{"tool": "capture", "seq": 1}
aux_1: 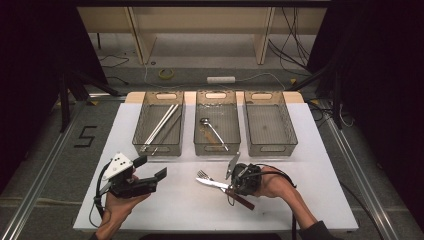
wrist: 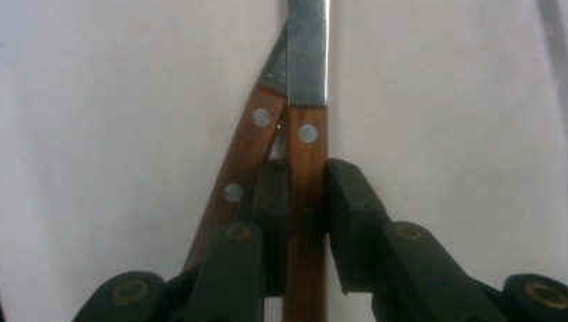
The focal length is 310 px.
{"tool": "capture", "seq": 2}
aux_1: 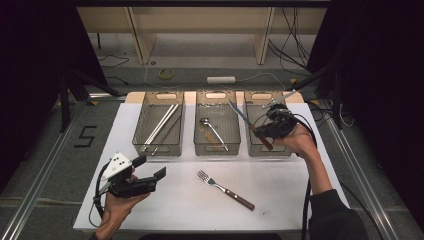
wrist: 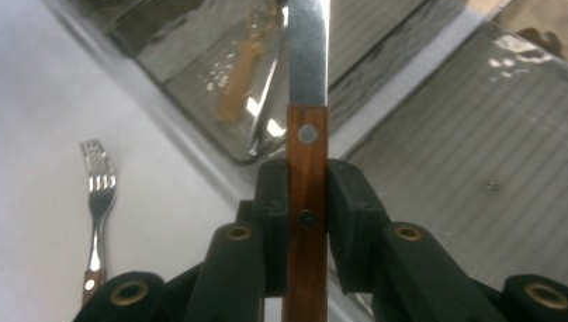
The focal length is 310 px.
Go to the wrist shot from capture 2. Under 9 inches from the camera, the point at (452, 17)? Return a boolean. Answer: false
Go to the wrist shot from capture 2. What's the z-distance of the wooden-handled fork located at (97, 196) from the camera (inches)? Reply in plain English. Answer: It's about 10 inches away.
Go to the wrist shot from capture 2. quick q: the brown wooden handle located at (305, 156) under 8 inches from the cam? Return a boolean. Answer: true
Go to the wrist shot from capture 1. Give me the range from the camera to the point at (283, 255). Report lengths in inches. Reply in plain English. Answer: The point at (283, 255) sits about 3 inches away.
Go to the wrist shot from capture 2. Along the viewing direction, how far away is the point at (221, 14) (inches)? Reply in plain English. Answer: Looks like 12 inches.
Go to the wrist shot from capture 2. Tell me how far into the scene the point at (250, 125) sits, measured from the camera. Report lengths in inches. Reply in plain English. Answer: Maybe 10 inches.
